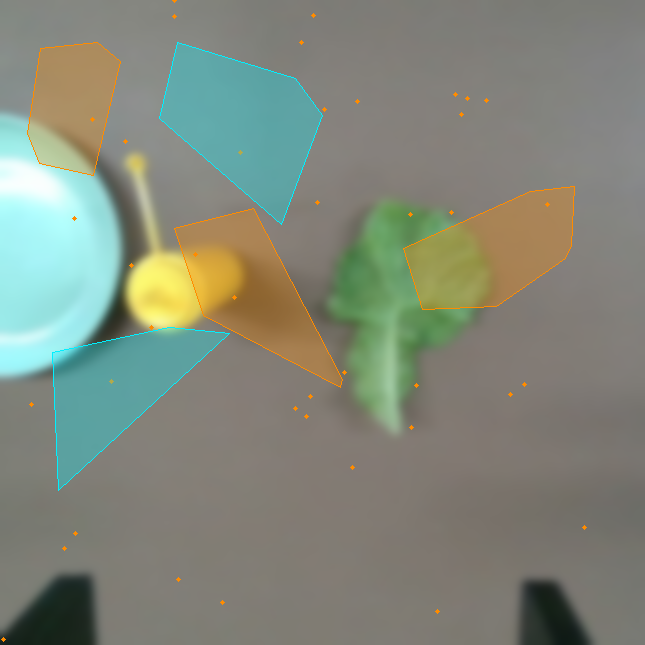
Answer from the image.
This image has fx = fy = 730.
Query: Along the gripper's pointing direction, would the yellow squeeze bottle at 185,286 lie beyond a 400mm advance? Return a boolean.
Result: false
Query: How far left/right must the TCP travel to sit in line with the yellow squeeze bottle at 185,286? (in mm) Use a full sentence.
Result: Centering the tool tip on the yellow squeeze bottle at 185,286 calls for a sideways translation of 90mm to the left.
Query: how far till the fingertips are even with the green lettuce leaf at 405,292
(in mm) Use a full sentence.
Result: Counting only the direction the gripper points, the green lettuce leaf at 405,292 is ahead of the jaw tips by 396mm.
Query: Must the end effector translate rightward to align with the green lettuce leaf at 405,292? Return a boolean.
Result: true
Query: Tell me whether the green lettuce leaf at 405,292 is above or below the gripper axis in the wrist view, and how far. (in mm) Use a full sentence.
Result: The gripper's vertical error to the green lettuce leaf at 405,292, expressed in its own frame, is 44mm up.
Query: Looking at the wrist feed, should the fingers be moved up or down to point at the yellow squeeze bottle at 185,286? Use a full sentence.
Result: For the jaws to point directly at the yellow squeeze bottle at 185,286, the camera frame direction is up.
